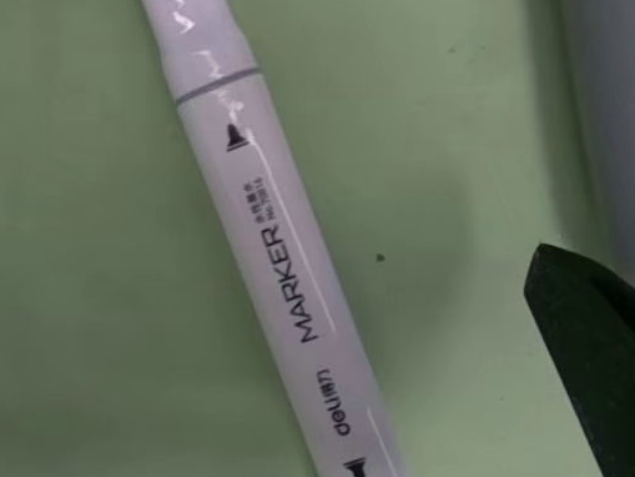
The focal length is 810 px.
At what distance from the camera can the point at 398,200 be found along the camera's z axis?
15.6 cm

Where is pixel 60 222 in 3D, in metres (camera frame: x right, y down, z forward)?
(-0.050, -0.003, 0.150)

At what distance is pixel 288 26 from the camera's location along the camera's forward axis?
153 mm

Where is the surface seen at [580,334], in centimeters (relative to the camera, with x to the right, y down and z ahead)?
(3.4, 1.3, 11.4)

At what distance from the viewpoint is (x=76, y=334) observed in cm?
15.1

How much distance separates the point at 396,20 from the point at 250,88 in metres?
0.033

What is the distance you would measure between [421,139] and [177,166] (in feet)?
0.149

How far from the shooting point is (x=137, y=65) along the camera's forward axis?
0.492 feet

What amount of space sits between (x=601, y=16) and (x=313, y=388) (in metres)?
0.077

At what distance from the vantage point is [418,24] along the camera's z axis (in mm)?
155

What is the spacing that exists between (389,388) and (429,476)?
19 millimetres

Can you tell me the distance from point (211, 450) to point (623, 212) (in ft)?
0.276

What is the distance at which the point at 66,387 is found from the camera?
0.152 m

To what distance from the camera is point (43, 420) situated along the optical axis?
5.96 inches

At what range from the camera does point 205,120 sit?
0.455 feet

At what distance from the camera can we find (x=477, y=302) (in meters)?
0.158

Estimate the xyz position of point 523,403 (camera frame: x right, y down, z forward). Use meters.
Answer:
(0.038, 0.032, 0.160)

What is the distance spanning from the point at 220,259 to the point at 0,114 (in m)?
0.051
